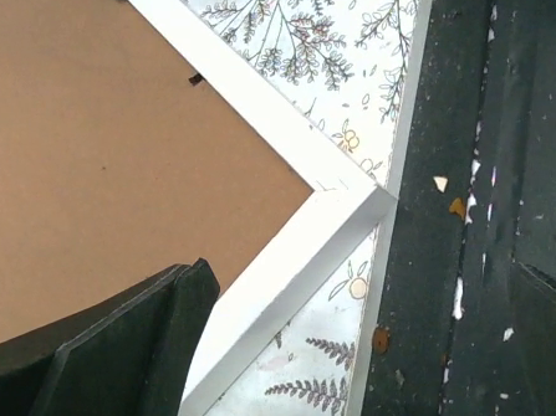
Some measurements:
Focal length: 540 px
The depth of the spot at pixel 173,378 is 131 millimeters.
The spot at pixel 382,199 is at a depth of 209 millimeters.
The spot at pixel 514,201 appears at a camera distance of 190 millimeters.
